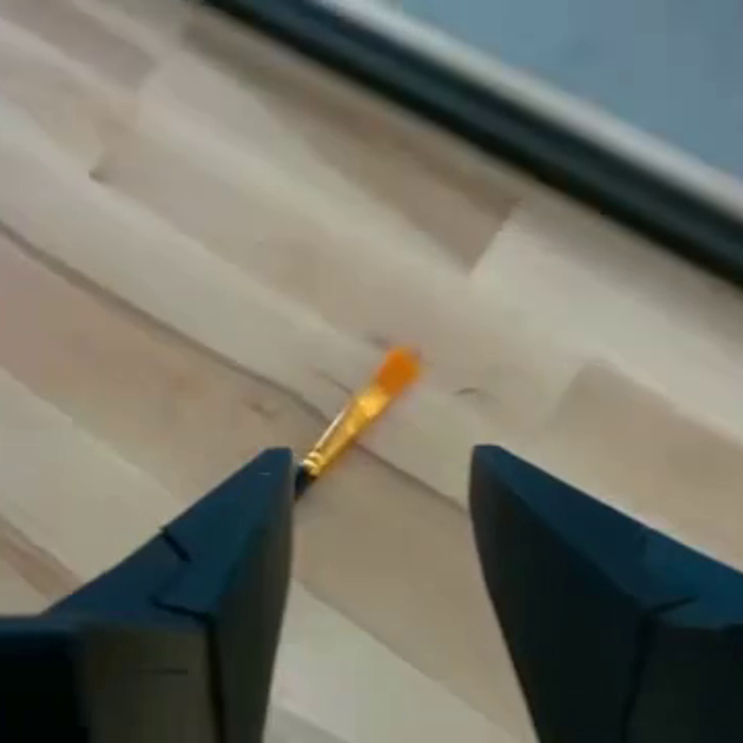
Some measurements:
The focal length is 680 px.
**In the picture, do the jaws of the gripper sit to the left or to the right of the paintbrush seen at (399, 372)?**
left

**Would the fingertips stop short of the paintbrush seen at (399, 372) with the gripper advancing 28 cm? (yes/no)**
no

